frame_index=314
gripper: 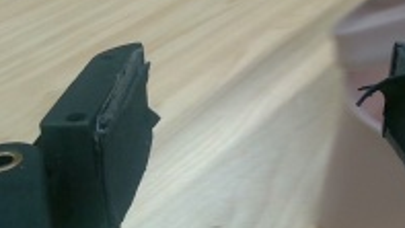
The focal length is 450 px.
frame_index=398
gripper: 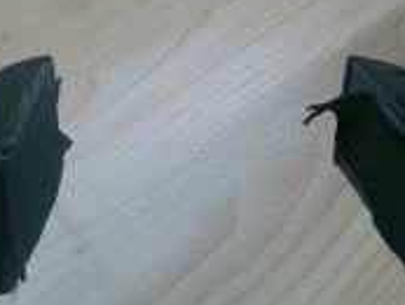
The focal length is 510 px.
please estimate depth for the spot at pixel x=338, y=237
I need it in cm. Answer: 23.7 centimeters
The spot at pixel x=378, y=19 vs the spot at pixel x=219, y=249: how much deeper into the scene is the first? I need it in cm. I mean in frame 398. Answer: 7.8 centimeters
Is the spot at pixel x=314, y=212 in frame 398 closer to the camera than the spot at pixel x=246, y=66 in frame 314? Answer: Yes
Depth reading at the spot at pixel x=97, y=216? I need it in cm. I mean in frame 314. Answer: 8.3 centimeters
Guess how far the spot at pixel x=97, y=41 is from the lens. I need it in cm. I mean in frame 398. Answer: 28.5 centimeters
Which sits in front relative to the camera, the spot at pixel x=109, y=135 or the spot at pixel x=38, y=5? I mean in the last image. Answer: The spot at pixel x=109, y=135
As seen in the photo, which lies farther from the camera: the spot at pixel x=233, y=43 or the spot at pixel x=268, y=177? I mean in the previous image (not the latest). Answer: The spot at pixel x=233, y=43
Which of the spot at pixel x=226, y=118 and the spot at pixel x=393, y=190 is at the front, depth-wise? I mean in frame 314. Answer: The spot at pixel x=393, y=190
